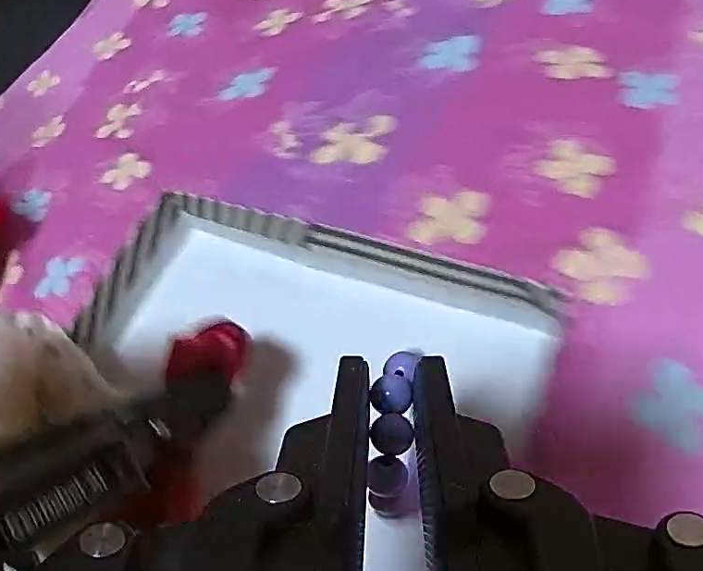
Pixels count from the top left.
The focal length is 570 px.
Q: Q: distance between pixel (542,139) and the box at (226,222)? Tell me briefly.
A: ~184 mm
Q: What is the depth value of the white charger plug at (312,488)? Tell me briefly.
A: This image doesn't seem to have a white charger plug in it.
